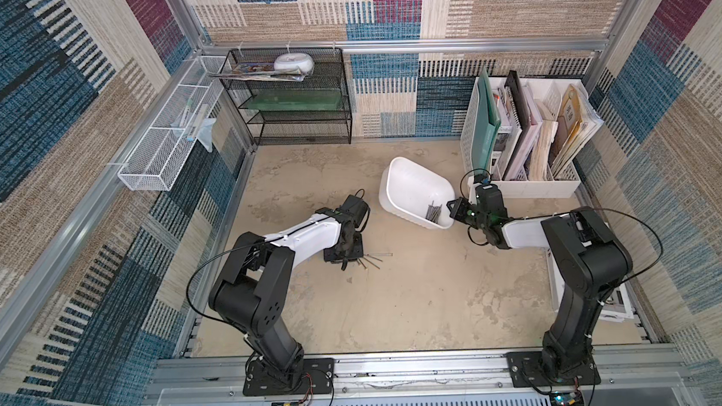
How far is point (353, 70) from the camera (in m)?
1.046
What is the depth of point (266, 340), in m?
0.539
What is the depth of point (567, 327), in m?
0.618
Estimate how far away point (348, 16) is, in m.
0.897
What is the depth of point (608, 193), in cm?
101.5
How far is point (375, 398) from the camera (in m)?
0.730
